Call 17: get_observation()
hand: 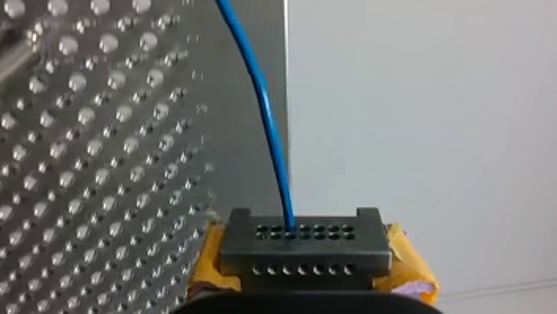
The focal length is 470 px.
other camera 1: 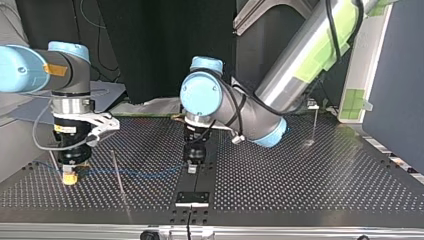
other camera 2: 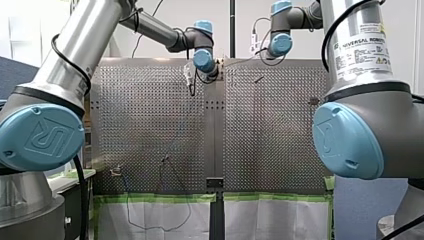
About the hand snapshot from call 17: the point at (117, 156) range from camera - 0.28 meters
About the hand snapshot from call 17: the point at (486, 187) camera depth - 1.17 meters
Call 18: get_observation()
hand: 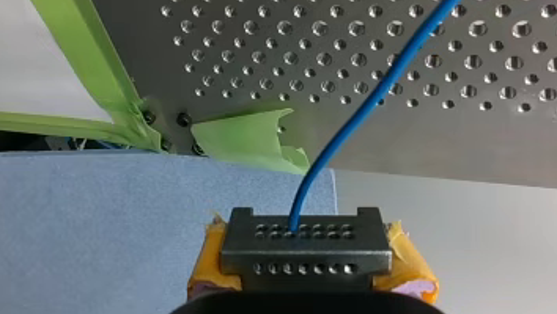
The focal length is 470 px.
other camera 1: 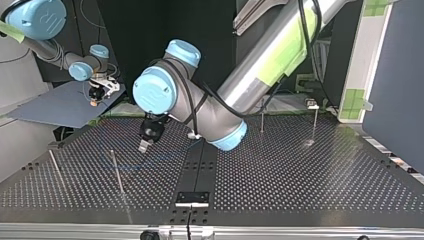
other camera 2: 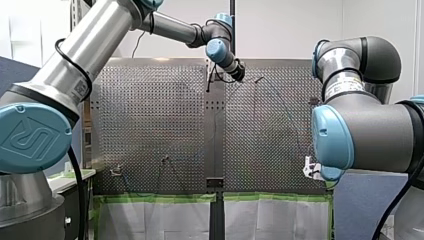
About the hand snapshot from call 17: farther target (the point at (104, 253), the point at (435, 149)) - the point at (435, 149)
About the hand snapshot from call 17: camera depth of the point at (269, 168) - 0.30 meters
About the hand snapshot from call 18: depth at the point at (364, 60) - 0.27 meters
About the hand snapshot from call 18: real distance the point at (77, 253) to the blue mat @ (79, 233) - 0.03 meters
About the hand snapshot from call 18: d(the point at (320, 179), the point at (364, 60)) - 0.13 meters
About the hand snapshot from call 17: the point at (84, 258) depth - 0.32 meters
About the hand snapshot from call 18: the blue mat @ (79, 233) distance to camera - 0.47 meters
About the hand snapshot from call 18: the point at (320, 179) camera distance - 0.38 meters
